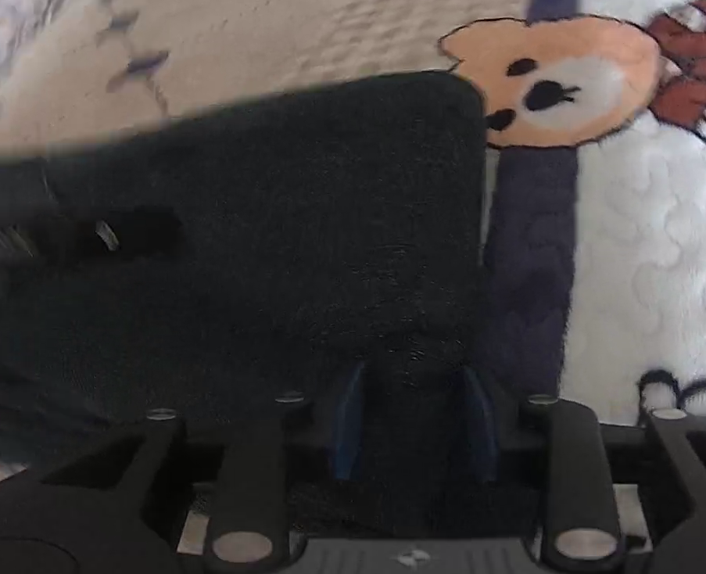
Question: Could you check if the point at (x=589, y=90) is closer to the camera than 16 in? Write 1 for yes and 0 for no.
Answer: 1

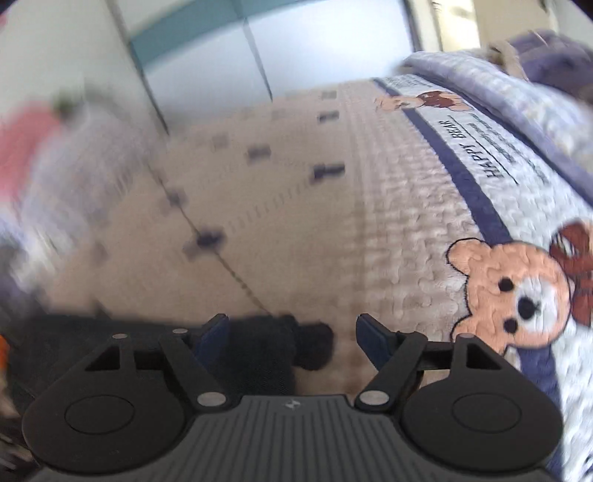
Question: Could you check if the point at (x=248, y=192) is closer to the camera than 30 in? Write 1 for yes and 0 for no.
Answer: 1

